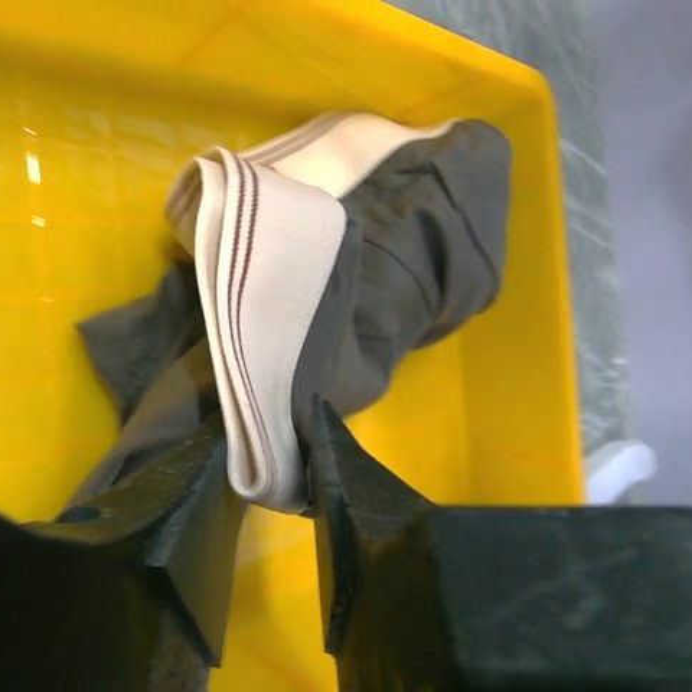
How far do I need to slide sideways to line up with the grey fabric at (401, 274) (cm)?
Something like 4.7 centimeters right.

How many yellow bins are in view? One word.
One

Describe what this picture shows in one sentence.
A dark two-jaw gripper is at the cream striped band of a crumpled grey garment in a yellow plastic bin.

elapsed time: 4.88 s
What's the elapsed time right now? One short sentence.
The elapsed time is 4.88 s.

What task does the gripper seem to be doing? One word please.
Grasping

